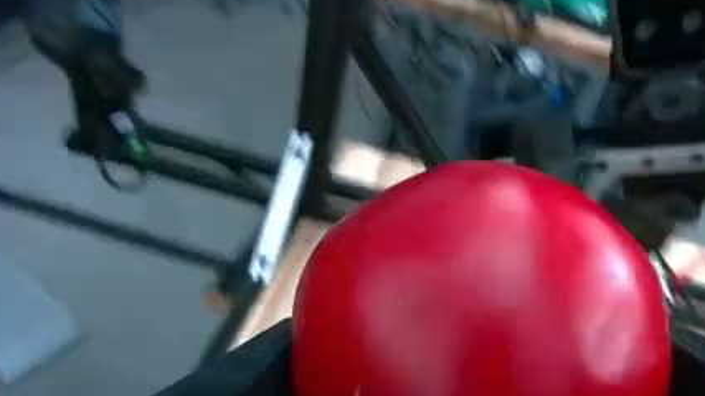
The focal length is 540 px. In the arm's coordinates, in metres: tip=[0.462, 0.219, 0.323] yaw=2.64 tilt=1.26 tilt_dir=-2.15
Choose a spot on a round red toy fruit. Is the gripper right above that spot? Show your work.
Round red toy fruit: pixel (482, 348)
Going straight down, the gripper lands at: (486, 346)
Gap right in the image ≈ -0.010 m
Gap up in the image ≈ -0.024 m
Image right, in the arm's axes = (cos(yaw), sin(yaw)) = (cos(2.64), sin(2.64)) = (-0.877, 0.481)
Image up, in the arm's axes = (-sin(yaw), cos(yaw)) = (-0.481, -0.877)
Move = gap right * image right + gap up * image up = -0.010 * (-0.877, 0.481) + (-0.024) * (-0.481, -0.877) = (0.020, 0.016) m
New position = tip + move = (0.462, 0.219) + (0.020, 0.016) = (0.482, 0.235) m
Length of the move = sqrt(0.020^2 + 0.016^2) = 0.026 m
Lined up (within 0.02 m)? 0.026 >= 0.02, so no
